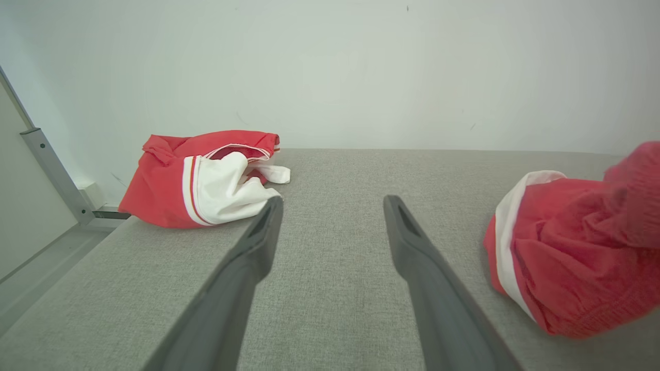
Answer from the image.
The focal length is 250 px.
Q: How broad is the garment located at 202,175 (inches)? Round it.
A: It's about 8 inches across.
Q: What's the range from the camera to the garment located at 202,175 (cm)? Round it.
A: Roughly 29 centimetres.
